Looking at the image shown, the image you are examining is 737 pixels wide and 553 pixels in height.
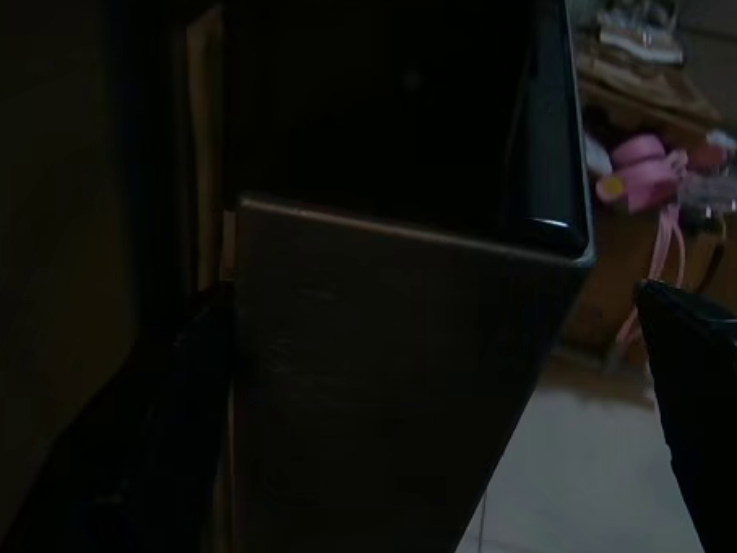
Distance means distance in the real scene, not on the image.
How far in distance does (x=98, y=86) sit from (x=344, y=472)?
0.234 ft

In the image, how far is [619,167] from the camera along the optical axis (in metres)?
0.985

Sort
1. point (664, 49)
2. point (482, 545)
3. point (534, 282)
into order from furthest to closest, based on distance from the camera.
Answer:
1. point (664, 49)
2. point (482, 545)
3. point (534, 282)

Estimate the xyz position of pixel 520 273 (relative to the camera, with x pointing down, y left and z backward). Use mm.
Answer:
(0, -19, -82)

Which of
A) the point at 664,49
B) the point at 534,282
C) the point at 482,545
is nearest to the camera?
the point at 534,282

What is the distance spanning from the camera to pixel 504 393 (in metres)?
0.098

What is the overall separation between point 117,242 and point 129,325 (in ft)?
0.056

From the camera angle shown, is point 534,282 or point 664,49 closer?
point 534,282

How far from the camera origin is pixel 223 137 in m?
0.105

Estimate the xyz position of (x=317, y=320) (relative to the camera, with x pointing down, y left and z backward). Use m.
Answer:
(0.006, 0.007, -0.091)

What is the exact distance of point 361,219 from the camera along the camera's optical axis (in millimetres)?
80

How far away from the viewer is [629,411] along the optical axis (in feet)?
3.498

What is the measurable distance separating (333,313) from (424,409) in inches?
0.92

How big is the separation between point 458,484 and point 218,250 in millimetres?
57

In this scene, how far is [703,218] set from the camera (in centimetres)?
97.0

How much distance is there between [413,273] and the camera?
8.4 cm

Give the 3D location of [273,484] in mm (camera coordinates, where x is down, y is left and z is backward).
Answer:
(36, 16, -115)

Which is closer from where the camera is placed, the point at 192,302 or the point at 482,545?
the point at 192,302

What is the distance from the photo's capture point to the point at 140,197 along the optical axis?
3.79 inches

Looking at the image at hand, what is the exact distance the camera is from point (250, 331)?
9.3 cm

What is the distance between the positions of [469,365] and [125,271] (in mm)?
57
